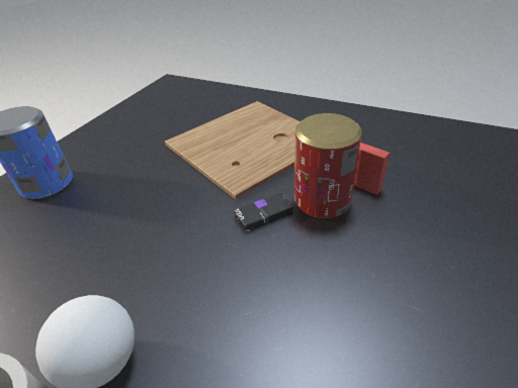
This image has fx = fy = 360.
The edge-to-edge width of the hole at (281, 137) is 27 mm.
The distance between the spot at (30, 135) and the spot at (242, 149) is 284 mm.
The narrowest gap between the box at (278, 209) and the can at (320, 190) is 9 mm.
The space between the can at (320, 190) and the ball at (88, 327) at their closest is 232 mm.
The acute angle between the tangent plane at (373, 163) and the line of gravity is 0 deg.
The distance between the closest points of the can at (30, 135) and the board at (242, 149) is 148 mm.
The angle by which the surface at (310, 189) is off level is 90 deg.
